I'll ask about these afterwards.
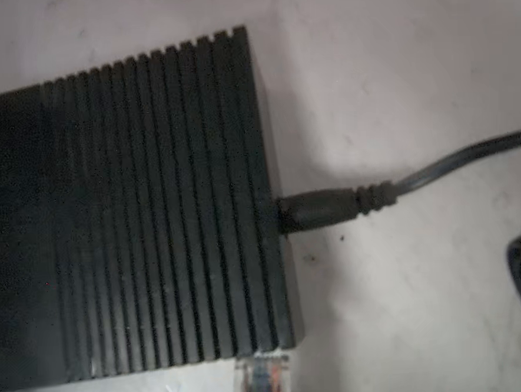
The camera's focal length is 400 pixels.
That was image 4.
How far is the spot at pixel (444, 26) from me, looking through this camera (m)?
0.113 meters
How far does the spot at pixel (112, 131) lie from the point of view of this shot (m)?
0.093 meters
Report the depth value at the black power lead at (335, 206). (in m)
0.093 meters
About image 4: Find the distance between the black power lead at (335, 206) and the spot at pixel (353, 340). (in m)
0.033 meters
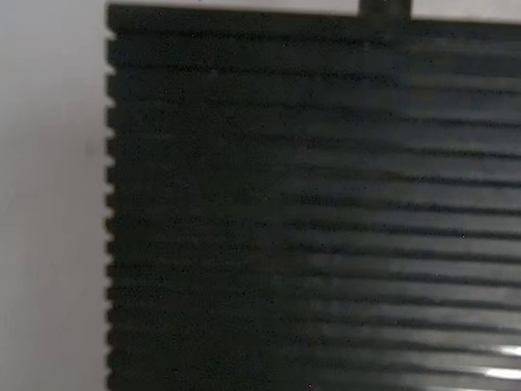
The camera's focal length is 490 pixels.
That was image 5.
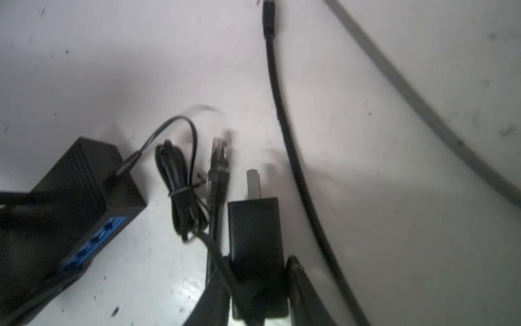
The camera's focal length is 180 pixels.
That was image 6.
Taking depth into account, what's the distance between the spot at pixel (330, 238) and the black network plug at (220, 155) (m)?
0.087 meters
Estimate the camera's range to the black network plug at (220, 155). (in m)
0.129 meters
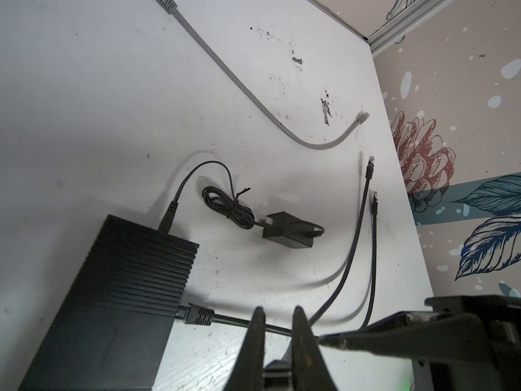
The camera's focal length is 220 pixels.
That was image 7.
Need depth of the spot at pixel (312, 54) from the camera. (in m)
0.393 meters
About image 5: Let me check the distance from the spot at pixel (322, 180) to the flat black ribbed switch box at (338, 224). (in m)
0.006 meters
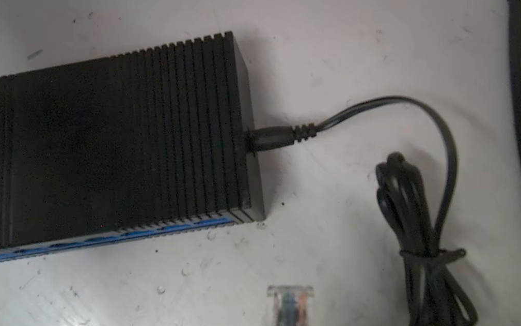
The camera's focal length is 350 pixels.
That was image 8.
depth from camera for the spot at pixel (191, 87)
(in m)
0.138 meters
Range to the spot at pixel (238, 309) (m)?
0.138 meters
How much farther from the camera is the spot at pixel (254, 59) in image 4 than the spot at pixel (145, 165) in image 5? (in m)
0.025 meters
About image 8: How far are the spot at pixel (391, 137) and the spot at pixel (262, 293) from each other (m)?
0.082 meters
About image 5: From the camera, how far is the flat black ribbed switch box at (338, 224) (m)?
0.066 meters
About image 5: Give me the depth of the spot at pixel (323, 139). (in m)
0.067 meters
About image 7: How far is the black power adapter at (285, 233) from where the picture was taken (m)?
0.233 meters
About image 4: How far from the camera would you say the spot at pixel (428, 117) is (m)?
0.108 meters
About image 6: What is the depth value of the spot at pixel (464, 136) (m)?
0.103 meters
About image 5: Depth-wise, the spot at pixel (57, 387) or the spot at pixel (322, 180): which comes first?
the spot at pixel (322, 180)
